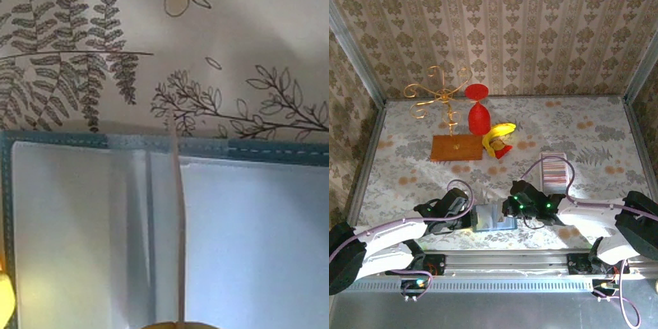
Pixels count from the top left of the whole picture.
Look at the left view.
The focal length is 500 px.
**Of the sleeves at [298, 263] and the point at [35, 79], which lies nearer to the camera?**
The sleeves at [298, 263], it seems.

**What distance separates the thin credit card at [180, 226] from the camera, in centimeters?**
13.3 centimeters, roughly.

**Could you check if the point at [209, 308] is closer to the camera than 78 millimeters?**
nope

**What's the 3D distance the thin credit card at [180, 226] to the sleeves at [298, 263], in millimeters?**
About 33 millimeters, straight-line.

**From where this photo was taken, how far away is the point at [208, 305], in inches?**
I'd estimate 5.1 inches.

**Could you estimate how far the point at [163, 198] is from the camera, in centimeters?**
Looks like 13.7 centimeters.

